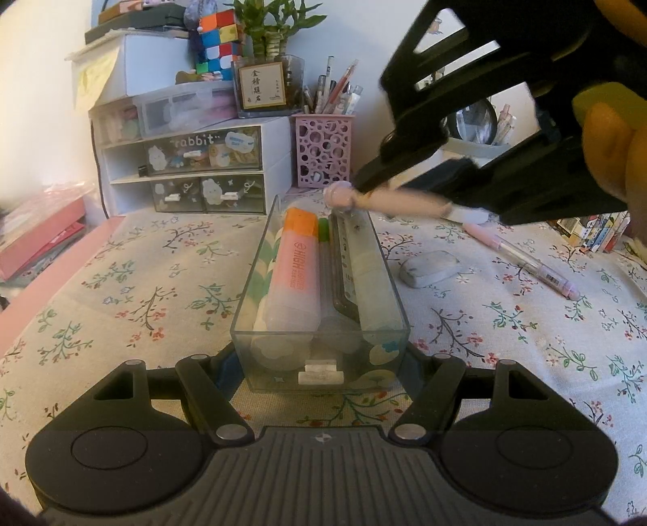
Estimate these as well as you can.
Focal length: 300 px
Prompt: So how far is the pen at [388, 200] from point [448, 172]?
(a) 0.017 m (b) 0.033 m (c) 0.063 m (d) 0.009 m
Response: (b)

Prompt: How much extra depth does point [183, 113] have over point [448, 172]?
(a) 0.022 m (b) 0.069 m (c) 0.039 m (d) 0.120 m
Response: (d)

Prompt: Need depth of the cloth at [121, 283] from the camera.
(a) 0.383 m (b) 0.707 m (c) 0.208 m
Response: (c)

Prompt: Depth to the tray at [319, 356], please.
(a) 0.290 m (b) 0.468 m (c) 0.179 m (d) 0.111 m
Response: (d)

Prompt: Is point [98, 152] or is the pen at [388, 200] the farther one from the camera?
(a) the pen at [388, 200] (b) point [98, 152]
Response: (b)

